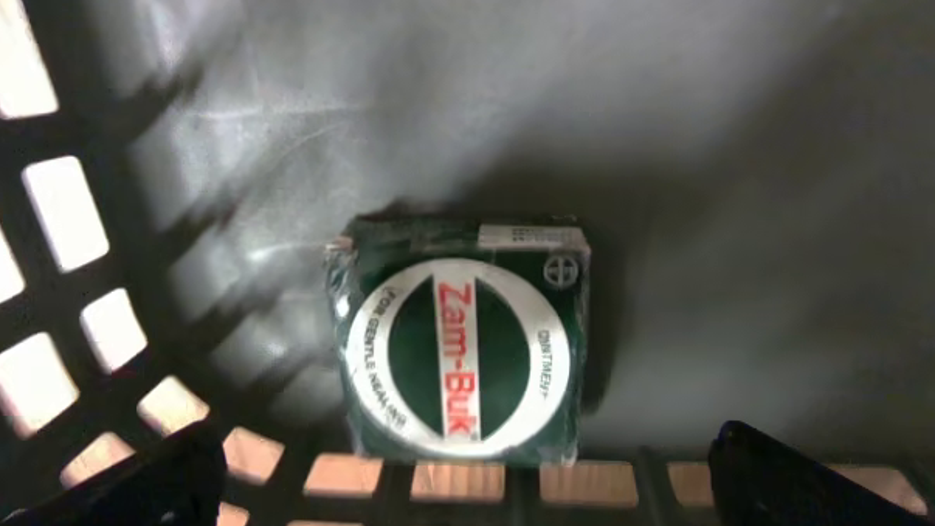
1. Robot, how far up or down in your own frame do you need to shift to line up with the green Zam-Buk ointment box located at (462, 339)? Use millimetres.
3 up
2. How much reach is still needed along the approach axis to get level with the green Zam-Buk ointment box located at (462, 339)? Use millimetres. Number only.
34
